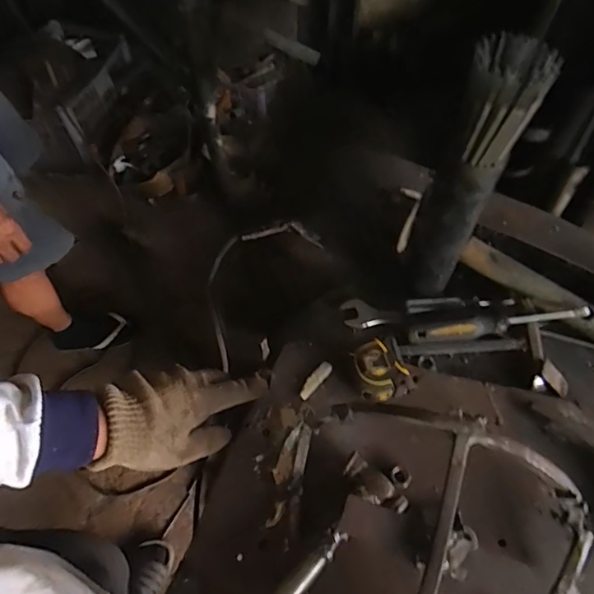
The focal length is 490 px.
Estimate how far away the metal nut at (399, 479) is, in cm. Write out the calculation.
Opposite edges: (400, 466), (400, 490)
Real size parallel to the image plane ≈ 2.2 cm
Apparent size = 490 − 466 = 24 px
Distance from the camera = focal length × real size ÷ apparent size = 490 × 2.2 ÷ 24 = 44.9 cm
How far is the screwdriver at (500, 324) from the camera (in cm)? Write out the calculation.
Opposite edges: (408, 337), (589, 308)
Real size parallel to the image plane ≈ 20.0 cm
Apparent size = √((589 − 408)² + (337 − 308)²) = 183 px
Distance from the camera = focal length × real size ÷ apparent size = 490 × 20.0 ÷ 183 = 53.6 cm
